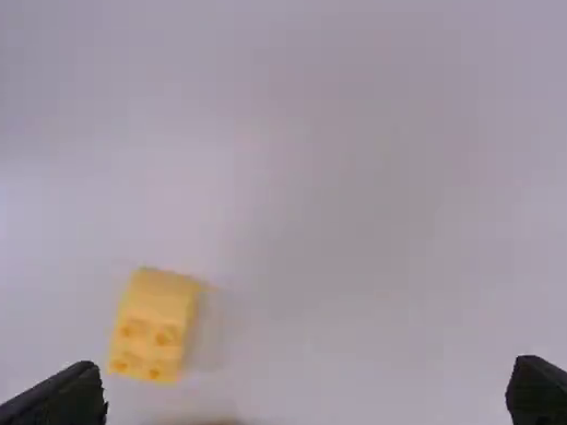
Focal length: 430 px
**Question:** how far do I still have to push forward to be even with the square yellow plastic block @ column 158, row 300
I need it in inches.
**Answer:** Around 3.4 inches

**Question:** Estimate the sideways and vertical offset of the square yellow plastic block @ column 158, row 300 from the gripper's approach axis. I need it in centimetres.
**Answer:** 6.6 centimetres left, then 4.0 centimetres down

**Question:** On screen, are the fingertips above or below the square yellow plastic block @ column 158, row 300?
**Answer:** Below

